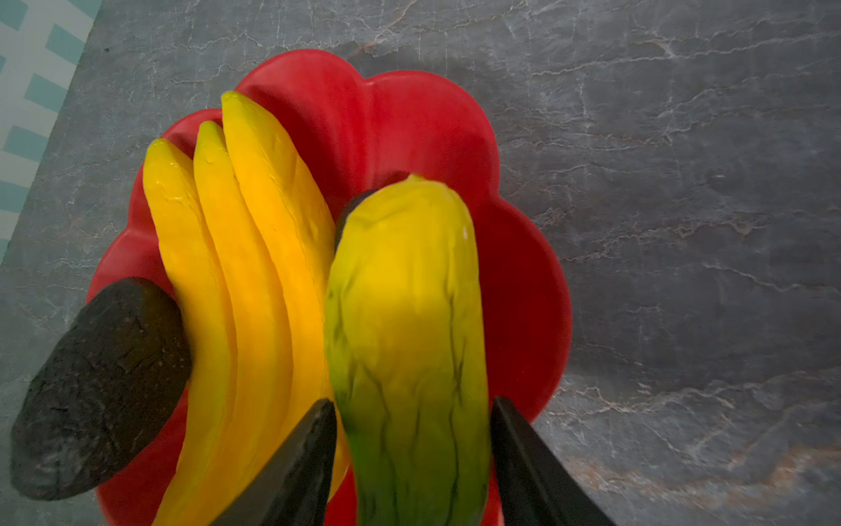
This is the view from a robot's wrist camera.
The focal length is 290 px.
gap between jaw tips and the red bowl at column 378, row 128 (mm)?
around 132 millimetres

